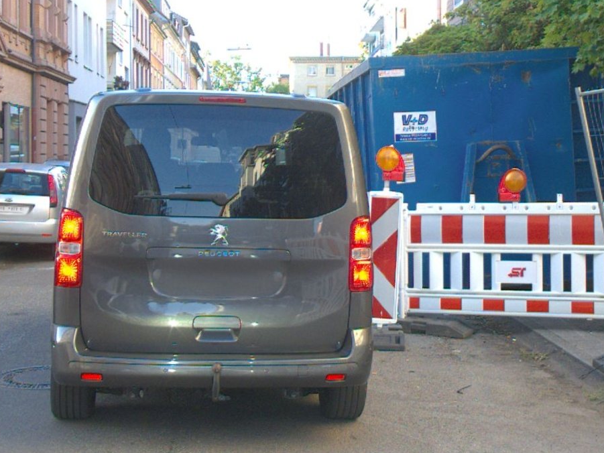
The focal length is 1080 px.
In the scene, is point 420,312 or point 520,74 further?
point 520,74

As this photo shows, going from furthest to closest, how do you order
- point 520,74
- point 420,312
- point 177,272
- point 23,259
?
point 23,259 > point 520,74 > point 420,312 > point 177,272

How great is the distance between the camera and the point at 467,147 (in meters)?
11.3

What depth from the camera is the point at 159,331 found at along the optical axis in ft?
19.0

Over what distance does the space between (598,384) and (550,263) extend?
3.69 meters

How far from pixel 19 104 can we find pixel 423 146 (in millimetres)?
21706

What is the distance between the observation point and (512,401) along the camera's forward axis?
23.9 ft

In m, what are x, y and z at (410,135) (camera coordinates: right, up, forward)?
(1.14, 0.90, 11.29)

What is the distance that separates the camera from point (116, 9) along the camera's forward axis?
174 feet

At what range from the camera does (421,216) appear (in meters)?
10.0

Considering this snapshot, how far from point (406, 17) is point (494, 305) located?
61694 millimetres

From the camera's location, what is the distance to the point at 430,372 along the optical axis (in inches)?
317

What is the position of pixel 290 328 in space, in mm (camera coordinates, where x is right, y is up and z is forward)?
(-61, -521, 5845)

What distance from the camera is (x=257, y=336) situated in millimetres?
5866

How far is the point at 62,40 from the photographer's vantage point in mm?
36332

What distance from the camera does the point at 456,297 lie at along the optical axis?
32.7 ft

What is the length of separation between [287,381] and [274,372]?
0.08m

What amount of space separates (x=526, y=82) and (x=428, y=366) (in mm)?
4113

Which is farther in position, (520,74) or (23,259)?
(23,259)

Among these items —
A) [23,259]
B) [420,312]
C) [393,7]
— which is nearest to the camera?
[420,312]

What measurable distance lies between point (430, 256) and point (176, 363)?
591 cm

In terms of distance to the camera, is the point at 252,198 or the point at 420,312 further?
the point at 420,312

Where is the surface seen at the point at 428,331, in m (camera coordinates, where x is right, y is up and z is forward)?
(1.13, -0.89, 9.69)
